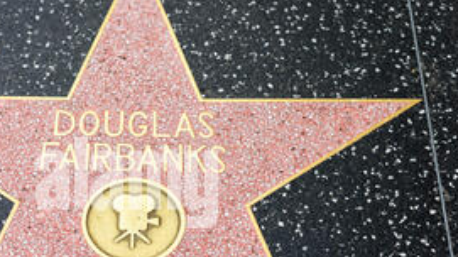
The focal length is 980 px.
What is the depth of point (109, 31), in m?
1.619
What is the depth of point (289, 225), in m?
1.468
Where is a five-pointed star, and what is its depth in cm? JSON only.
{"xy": [53, 234], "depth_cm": 146.5}
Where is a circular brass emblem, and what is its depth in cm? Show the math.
Position in the image: (134, 222)
Edges: (83, 224), (185, 220)
Span in the image = √((185 - 83)² + (224 - 220)²) = 102 px
Physical span ≈ 15.2 cm
Distance = focal length × physical span / span in the image = 980 × 15.2 / 102 = 146.0 cm
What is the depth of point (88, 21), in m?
1.633
